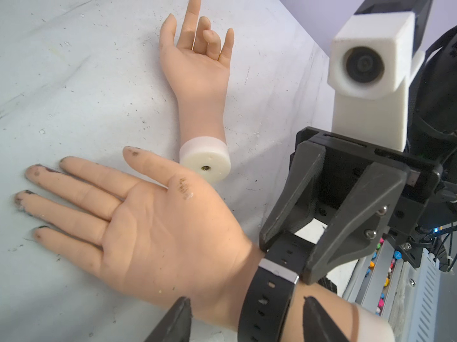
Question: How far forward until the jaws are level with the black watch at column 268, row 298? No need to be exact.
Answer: About 0.01 m along the axis.

